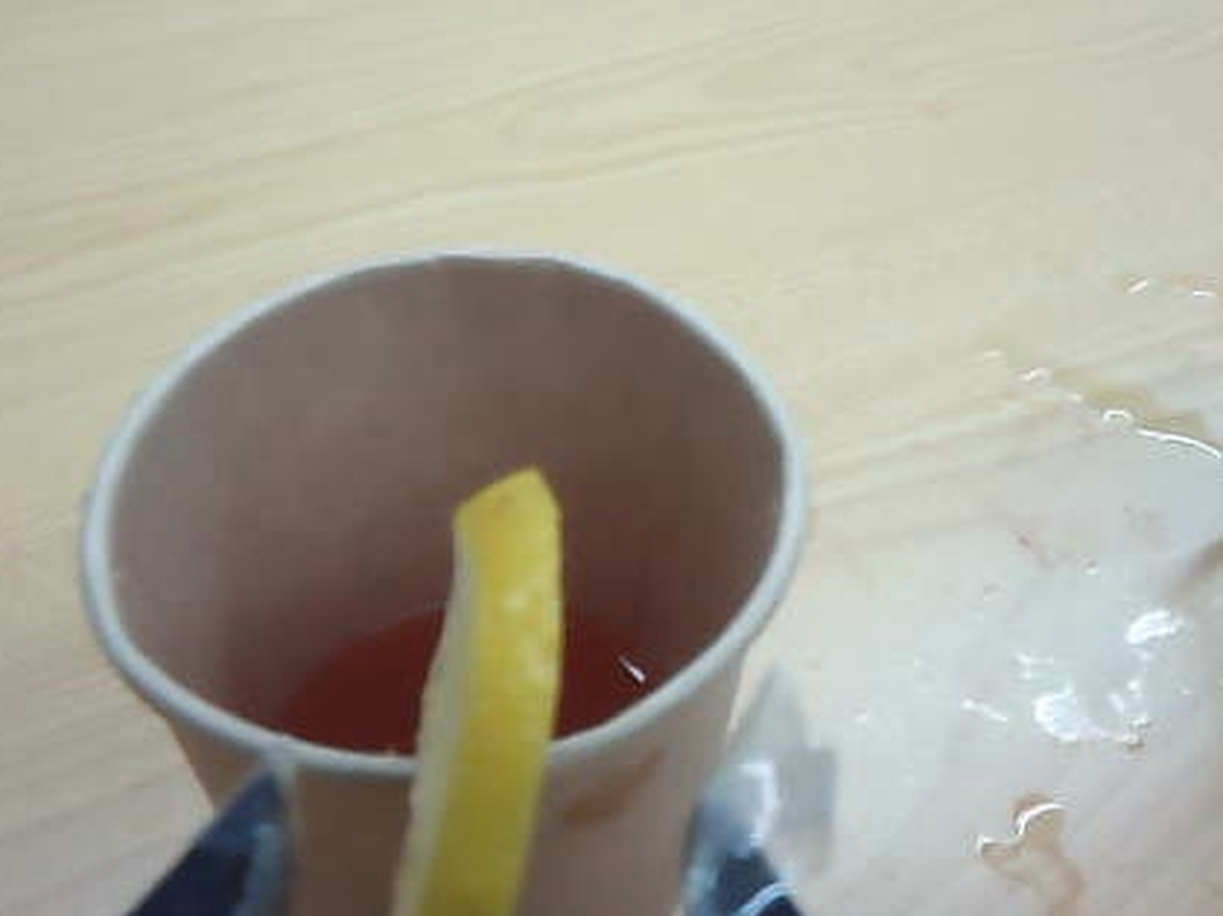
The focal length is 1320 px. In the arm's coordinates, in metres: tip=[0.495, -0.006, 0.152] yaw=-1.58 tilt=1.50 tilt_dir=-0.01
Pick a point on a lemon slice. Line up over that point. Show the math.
Lemon slice: pixel (477, 739)
Where the gripper would land: (482, 831)
Error right in the picture ≈ 0.002 m
Error up in the picture ≈ -0.002 m
Picture right, in the arm's axes = (cos(yaw), sin(yaw)) = (cos(-1.58), sin(-1.58)) = (-0.009, -1.000)
Picture up, in the arm's axes = (-sin(yaw), cos(yaw)) = (1.000, -0.009)
Move = error right × picture right + error up × picture up = 0.002 × (-0.009, -1.000) + (-0.002) × (1.000, -0.009) = (-0.002, -0.002) m
Goal = tip + move = (0.495, -0.006) + (-0.002, -0.002) = (0.493, -0.008) m
Length of the move = √((-0.002)² + (-0.002)²) = 0.003 m
Lined up before moving (within 0.02 m)? 0.003 < 0.02, so yes
